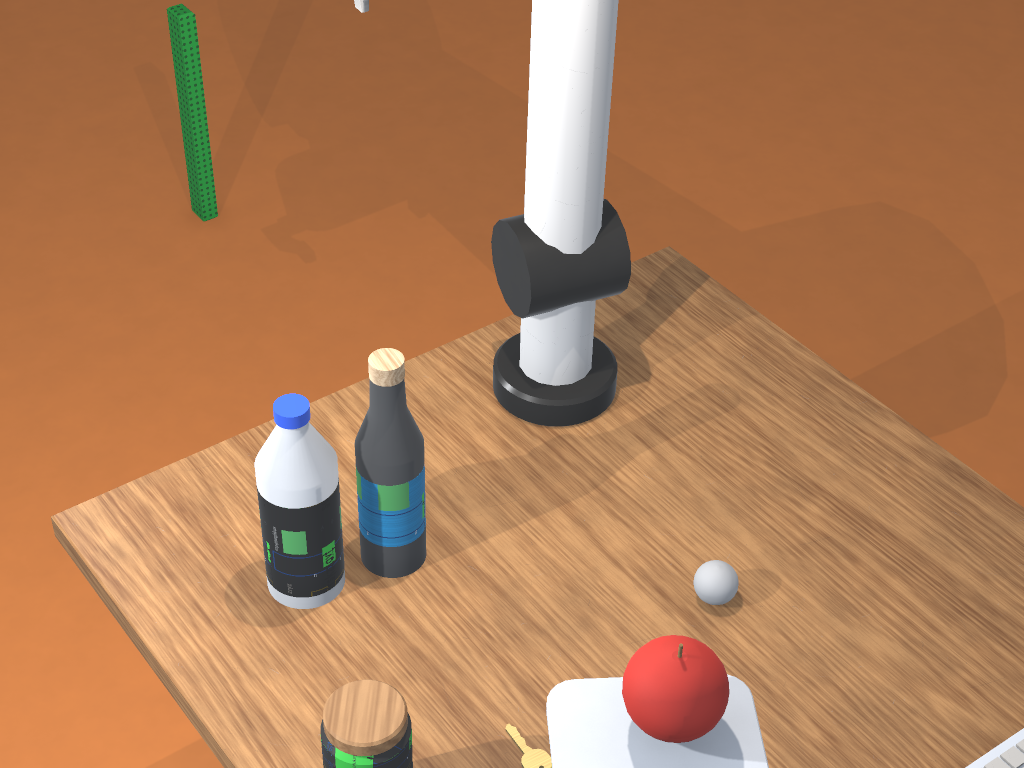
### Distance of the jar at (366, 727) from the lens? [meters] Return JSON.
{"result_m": 1.2}

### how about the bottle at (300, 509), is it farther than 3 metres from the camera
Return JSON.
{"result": false}

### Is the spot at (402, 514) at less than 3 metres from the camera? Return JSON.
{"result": true}

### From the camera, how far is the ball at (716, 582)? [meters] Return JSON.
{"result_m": 1.5}

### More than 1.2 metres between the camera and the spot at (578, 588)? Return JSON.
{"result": true}

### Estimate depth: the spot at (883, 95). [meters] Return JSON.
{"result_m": 3.4}

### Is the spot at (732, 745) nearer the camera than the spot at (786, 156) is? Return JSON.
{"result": true}

